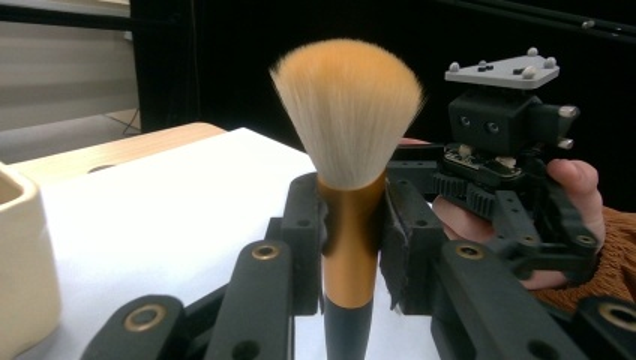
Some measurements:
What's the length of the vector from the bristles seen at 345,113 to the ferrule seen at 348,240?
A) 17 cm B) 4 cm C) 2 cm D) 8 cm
B
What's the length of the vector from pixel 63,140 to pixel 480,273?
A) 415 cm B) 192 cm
B
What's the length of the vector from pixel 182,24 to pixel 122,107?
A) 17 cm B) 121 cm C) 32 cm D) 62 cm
D
